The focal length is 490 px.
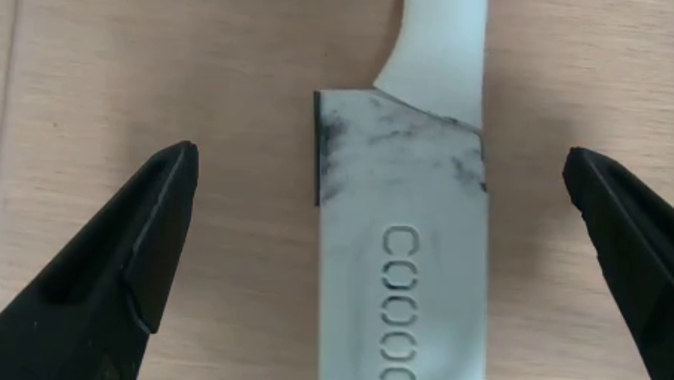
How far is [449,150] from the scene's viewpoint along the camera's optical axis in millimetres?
118

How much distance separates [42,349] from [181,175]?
0.049m

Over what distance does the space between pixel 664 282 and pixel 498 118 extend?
0.061 metres

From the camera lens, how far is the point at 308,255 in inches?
4.97

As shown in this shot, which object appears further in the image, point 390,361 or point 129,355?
point 390,361

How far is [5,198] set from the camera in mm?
128

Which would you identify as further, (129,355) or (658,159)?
(658,159)

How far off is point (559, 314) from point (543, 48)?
2.80 inches

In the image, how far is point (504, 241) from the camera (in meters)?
0.127

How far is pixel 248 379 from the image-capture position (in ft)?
0.408

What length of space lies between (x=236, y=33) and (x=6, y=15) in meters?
0.062

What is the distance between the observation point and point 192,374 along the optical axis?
0.409 ft

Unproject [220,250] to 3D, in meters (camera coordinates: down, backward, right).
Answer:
(0.015, -0.127, -0.030)

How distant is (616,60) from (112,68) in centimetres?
13.7

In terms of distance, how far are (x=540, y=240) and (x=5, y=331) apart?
115 millimetres

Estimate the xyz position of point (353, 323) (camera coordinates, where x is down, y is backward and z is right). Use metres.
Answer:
(0.031, -0.113, 0.004)

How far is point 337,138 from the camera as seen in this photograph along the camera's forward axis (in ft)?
0.403

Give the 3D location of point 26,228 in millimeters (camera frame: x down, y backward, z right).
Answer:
(10, -127, -80)

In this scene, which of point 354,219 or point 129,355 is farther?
point 354,219

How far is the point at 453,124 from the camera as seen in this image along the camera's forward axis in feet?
0.390

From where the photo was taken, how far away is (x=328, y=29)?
13.2cm
